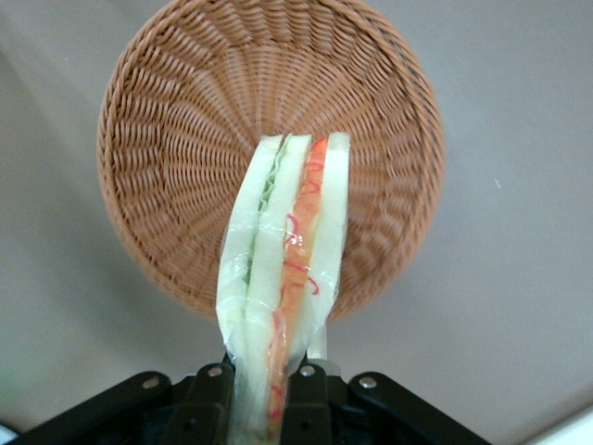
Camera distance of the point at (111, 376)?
42.9 cm.
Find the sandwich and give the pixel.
(283, 278)
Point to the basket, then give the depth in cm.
(177, 139), 34.4 cm
